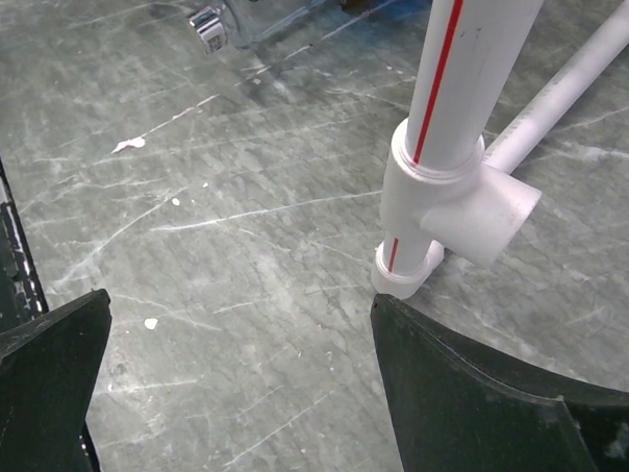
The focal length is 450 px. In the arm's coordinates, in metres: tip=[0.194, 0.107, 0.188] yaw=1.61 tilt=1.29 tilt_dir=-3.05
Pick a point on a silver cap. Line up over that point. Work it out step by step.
Silver cap: pixel (205, 21)
Going straight down, the gripper lands at: (291, 380)
Error right in the image ≈ -0.052 m
Error up in the image ≈ 0.262 m
Image right, in the arm's axes = (cos(yaw), sin(yaw)) = (cos(1.61), sin(1.61)) = (-0.039, 0.999)
Image up, in the arm's axes = (-sin(yaw), cos(yaw)) = (-0.999, -0.039)
Move = error right * image right + error up * image up = -0.052 * (-0.039, 0.999) + 0.262 * (-0.999, -0.039) = (-0.260, -0.062) m
New position = tip + move = (0.194, 0.107) + (-0.260, -0.062) = (-0.066, 0.045) m
Distance to move = sqrt((-0.260)^2 + (-0.062)^2) = 0.267 m
Lined up already (within 0.02 m)? 0.267 >= 0.02, so no
